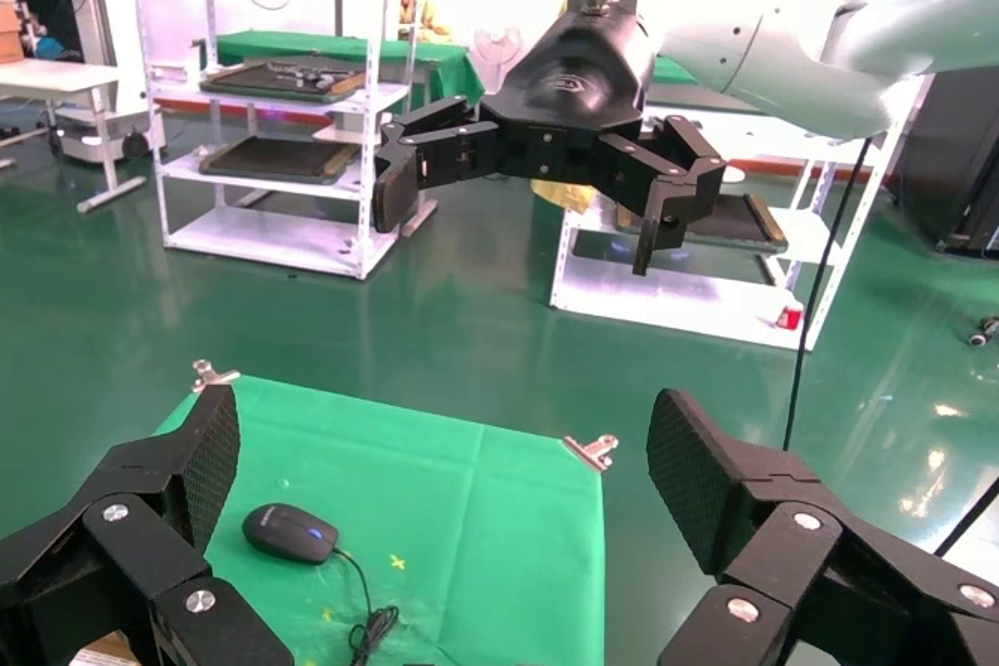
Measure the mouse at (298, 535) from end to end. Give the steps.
Physical span: about 9.9 cm
Edges: (246, 518), (333, 547)
Span in the image = sqrt((333 - 246)^2 + (547 - 518)^2) = 92 px
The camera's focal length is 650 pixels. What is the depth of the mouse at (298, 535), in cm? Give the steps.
Depth = focal length * physical span / span in the image = 650 * 9.9 / 92 = 69.9 cm
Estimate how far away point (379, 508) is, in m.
0.76
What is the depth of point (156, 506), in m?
0.12
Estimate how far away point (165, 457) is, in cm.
12.4
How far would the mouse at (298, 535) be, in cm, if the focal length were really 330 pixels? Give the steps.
Depth = focal length * physical span / span in the image = 330 * 9.9 / 92 = 35.5 cm
